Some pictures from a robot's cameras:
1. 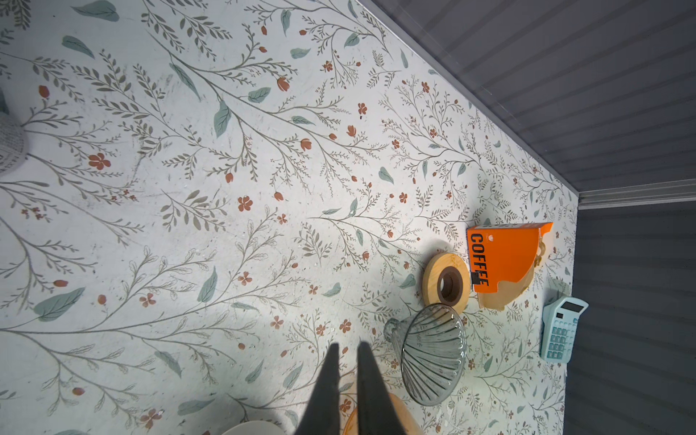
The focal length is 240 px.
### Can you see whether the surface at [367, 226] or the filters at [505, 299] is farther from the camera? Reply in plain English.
The filters at [505, 299] is the more distant one.

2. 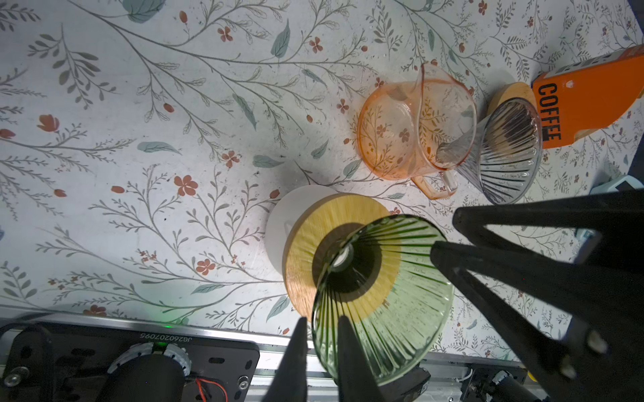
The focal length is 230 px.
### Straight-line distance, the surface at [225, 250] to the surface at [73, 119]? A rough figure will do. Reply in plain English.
The distance is about 154mm.

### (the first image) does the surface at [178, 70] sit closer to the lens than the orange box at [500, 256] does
Yep.

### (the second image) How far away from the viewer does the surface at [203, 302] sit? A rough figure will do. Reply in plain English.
The surface at [203, 302] sits about 233mm away.

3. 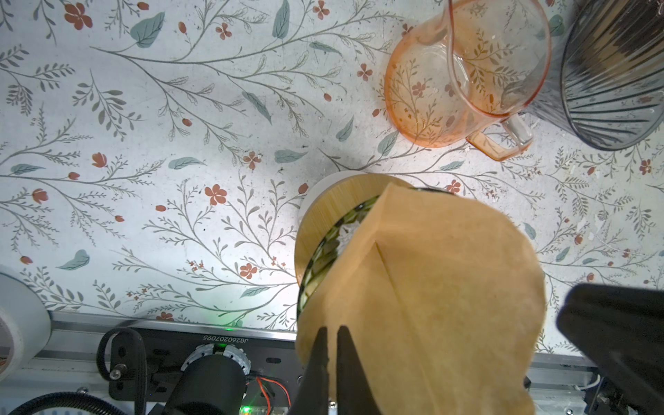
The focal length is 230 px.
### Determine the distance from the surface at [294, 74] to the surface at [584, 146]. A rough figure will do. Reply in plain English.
That's roughly 339mm.

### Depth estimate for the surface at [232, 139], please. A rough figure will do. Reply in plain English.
Close to 217mm.

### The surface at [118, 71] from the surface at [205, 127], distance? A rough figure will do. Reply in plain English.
Roughly 77mm in a straight line.

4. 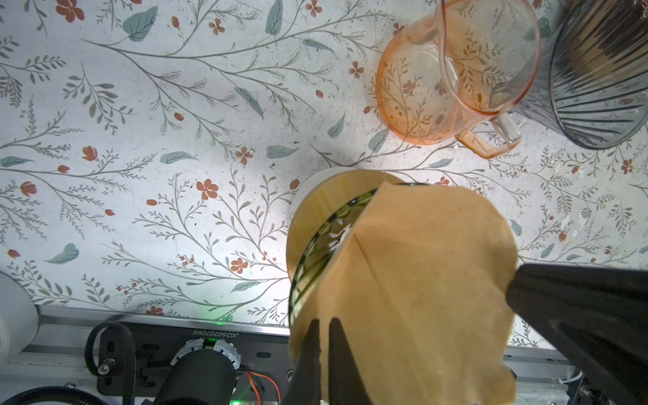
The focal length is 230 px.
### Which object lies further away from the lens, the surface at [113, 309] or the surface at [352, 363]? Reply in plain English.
That would be the surface at [113, 309].

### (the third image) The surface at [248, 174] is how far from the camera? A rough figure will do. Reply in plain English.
The camera is 224mm from the surface at [248, 174].

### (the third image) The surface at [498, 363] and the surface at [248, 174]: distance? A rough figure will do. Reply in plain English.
216mm

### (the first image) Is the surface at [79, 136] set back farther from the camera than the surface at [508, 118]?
Nope.

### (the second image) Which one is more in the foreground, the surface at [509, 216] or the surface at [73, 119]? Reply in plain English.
The surface at [509, 216], by the look of it.

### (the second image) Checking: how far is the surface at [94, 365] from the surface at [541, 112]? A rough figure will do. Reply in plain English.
Approximately 652mm.

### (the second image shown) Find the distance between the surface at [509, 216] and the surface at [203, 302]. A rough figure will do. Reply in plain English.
Somewhere around 266mm.

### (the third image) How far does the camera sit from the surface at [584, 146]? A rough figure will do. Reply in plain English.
Roughly 273mm.

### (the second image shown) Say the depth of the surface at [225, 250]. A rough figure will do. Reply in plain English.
Somewhere near 233mm.

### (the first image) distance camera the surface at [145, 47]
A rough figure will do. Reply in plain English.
About 246mm.

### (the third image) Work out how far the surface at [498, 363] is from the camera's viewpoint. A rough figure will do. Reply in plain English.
That's 98mm.

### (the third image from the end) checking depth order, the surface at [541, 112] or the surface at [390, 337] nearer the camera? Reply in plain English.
The surface at [390, 337] is closer.

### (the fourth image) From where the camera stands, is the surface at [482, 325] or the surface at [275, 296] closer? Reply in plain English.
Closer: the surface at [482, 325]

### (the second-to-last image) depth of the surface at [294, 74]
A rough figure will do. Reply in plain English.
It's 215mm away.

